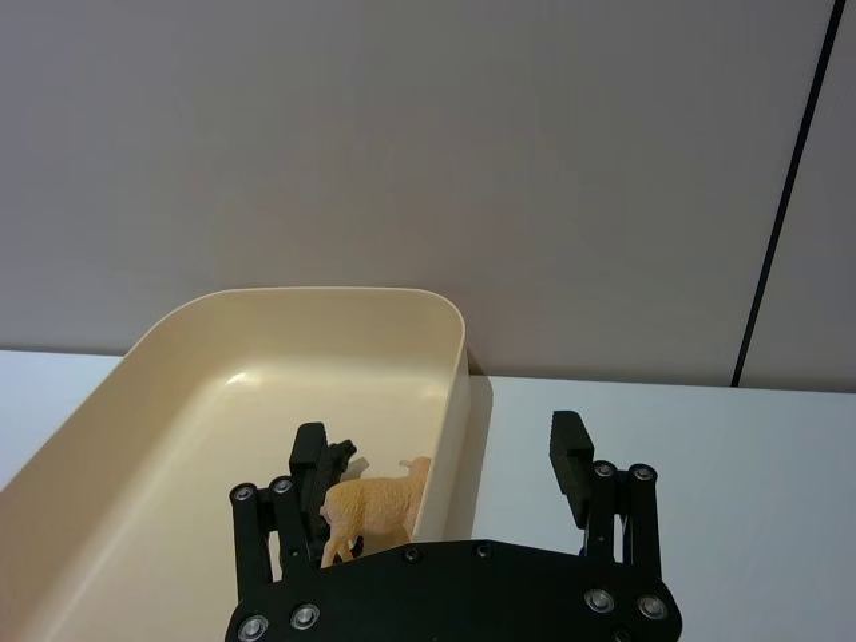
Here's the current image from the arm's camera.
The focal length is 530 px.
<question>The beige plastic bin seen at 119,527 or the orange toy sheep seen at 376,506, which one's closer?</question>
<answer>the orange toy sheep</answer>
